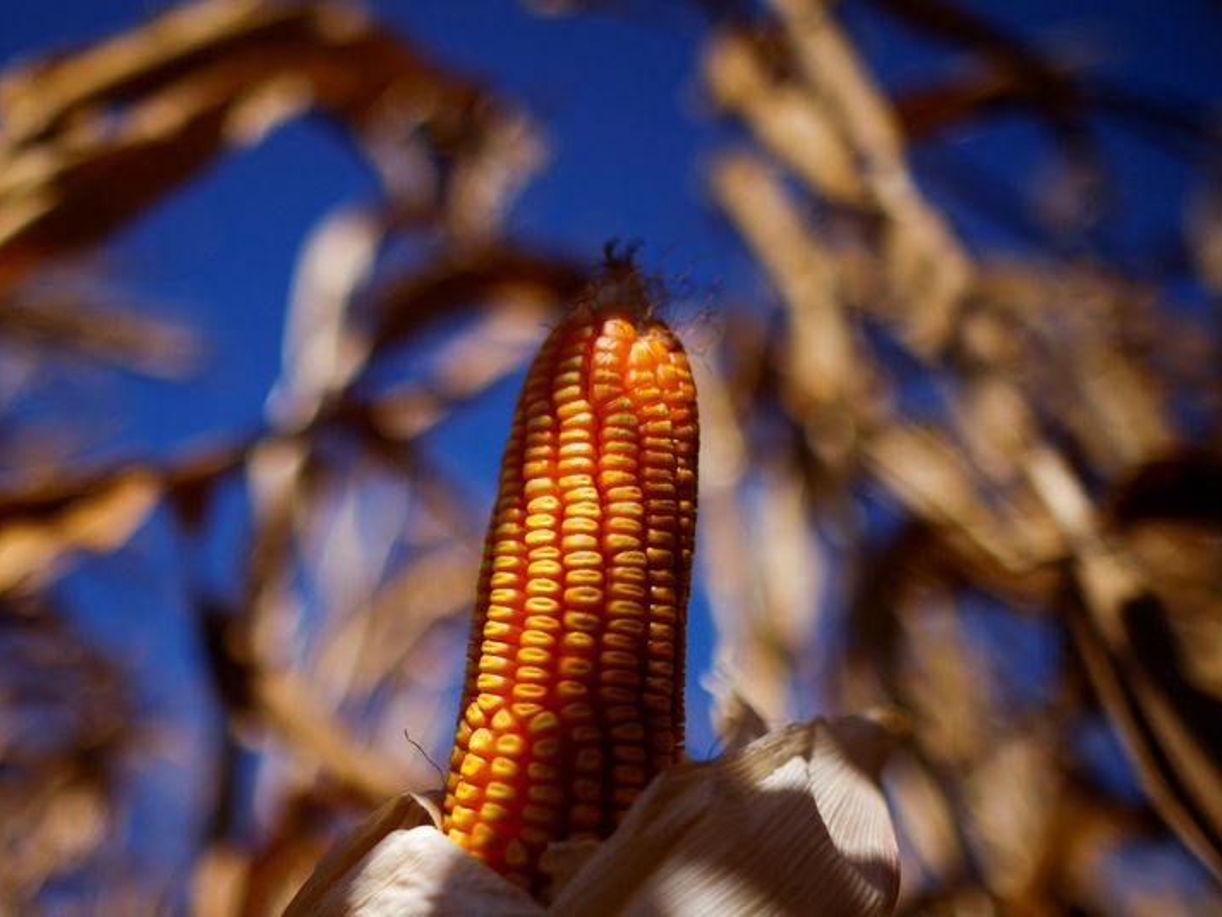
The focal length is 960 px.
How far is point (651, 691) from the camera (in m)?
0.23
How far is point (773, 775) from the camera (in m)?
0.22
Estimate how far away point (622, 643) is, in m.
0.22
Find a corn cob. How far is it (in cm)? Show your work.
Position in the image: (579, 596)
Edge pixels: (527, 885), (635, 277)
Apparent size = sqrt((635 - 527)^2 + (885 - 277)^2) = 618 px
True size ≈ 14.5 cm
Depth = focal length * true size / apparent size = 960 * 14.5 / 618 = 22.5 cm
